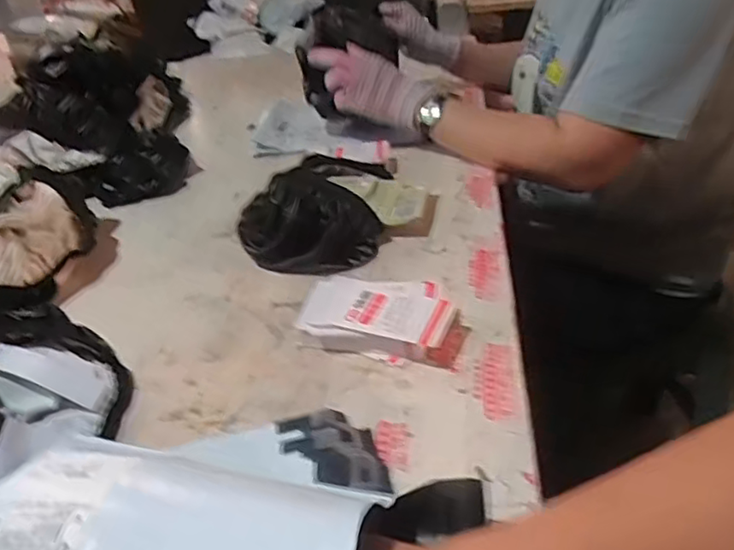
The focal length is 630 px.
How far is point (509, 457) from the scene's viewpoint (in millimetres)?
411

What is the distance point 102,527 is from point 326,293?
0.907 ft

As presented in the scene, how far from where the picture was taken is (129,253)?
27.20 inches

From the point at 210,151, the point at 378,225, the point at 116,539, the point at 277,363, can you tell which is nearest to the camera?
the point at 116,539

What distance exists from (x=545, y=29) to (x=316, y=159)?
0.38 m

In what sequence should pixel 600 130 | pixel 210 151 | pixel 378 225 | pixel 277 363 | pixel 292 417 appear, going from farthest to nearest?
pixel 210 151
pixel 600 130
pixel 378 225
pixel 277 363
pixel 292 417

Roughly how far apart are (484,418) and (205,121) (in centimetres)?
81.8

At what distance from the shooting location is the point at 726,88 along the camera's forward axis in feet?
2.63

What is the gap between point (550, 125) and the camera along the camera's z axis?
2.414 ft

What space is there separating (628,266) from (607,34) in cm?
33.3

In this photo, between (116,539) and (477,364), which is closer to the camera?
(116,539)

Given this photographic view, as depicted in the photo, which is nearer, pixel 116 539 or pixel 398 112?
pixel 116 539

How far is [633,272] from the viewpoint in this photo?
2.986ft

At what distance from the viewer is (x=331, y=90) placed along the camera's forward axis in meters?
0.84

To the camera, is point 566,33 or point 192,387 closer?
point 192,387

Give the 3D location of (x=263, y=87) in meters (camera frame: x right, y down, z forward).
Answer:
(-0.208, -0.376, 1.247)

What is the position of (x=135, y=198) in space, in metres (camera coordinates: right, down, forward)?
(-0.301, -0.099, 0.796)

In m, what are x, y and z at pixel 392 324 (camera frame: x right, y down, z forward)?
(0.020, 0.039, 0.494)

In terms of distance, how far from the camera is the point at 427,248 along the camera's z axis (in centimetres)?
64.2

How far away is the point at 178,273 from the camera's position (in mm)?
645

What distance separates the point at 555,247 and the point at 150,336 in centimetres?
61.5

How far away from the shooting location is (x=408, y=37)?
0.98m

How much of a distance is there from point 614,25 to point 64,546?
27.68 inches
